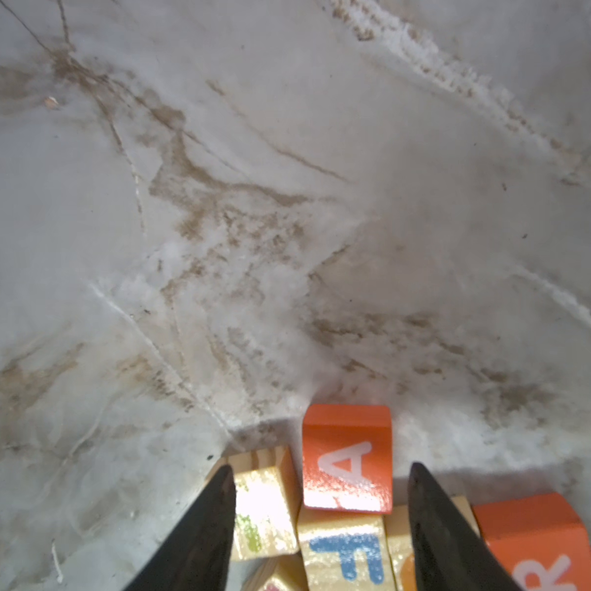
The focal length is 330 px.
Operator: If a loop walks image rows from top to bottom, which of the block at x=346, y=434 or the cube at x=344, y=546 does it hit last?
Robot: The cube.
Operator: After mirroring the image left-to-right, which would appear higher, the cube at x=344, y=546 or the block at x=346, y=434?
Robot: The block.
